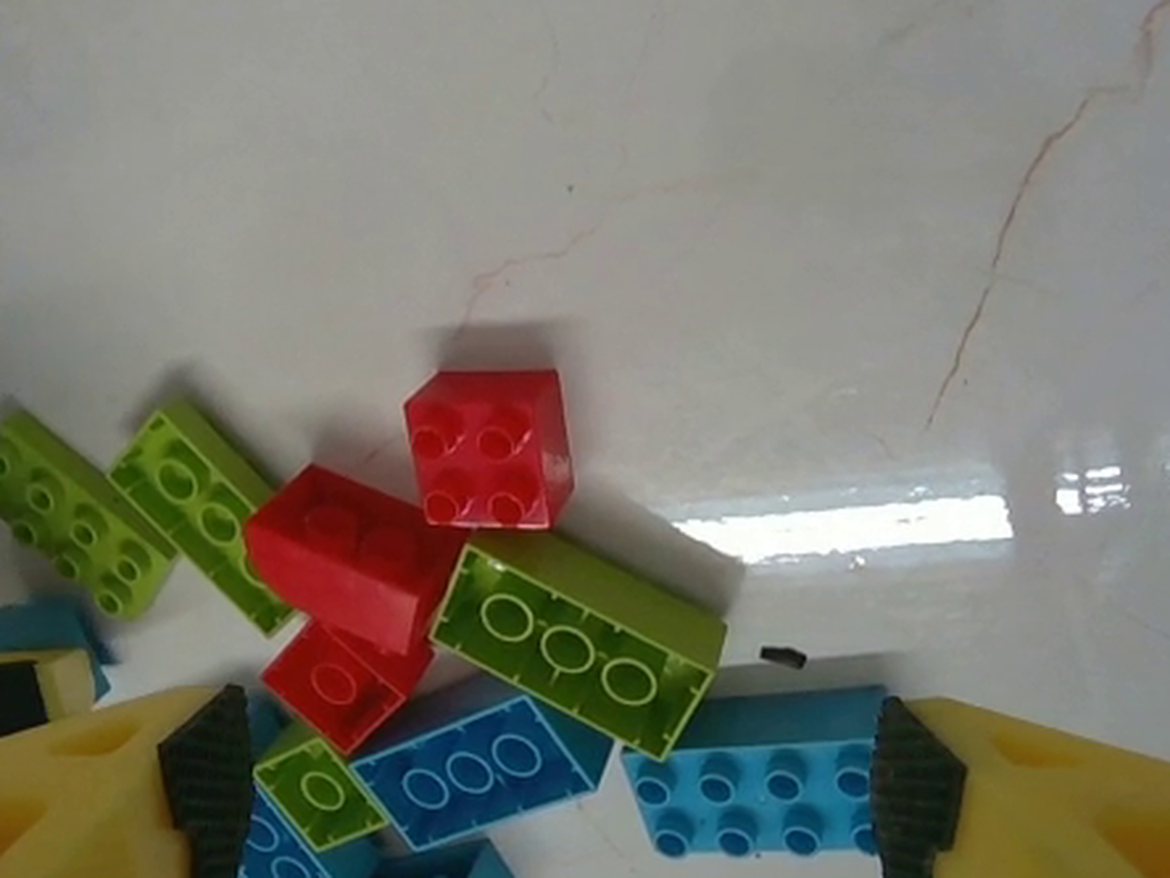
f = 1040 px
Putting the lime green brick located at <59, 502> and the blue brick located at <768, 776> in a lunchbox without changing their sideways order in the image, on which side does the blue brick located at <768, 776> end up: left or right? right
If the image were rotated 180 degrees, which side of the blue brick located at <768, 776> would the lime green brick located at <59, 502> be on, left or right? right
